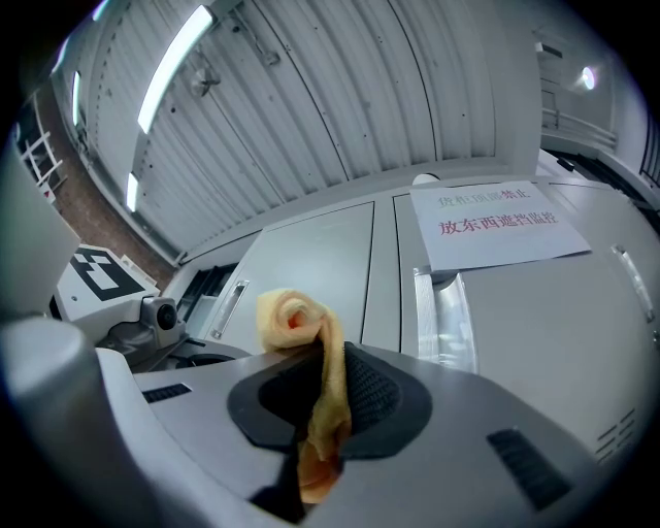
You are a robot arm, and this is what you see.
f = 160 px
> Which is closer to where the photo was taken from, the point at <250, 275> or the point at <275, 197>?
the point at <250, 275>
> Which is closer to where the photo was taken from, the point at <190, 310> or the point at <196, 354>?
the point at <196, 354>
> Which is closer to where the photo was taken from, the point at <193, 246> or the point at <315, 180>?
the point at <315, 180>
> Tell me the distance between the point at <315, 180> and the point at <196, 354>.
~1.53 meters
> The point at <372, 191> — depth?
~1.13 meters
